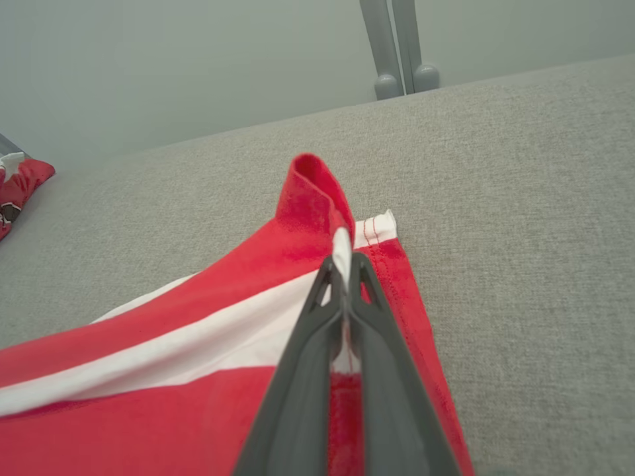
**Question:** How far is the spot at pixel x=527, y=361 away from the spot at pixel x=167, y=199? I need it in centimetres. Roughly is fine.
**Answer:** roughly 29 cm

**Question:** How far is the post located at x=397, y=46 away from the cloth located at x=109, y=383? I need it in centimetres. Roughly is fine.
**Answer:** roughly 56 cm

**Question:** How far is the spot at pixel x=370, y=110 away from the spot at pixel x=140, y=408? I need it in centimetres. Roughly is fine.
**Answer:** roughly 27 cm

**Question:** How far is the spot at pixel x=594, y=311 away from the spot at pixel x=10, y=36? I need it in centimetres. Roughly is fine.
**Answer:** roughly 94 cm

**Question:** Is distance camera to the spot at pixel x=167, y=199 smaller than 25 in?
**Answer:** yes

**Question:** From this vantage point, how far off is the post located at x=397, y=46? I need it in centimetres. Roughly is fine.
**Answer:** roughly 51 cm

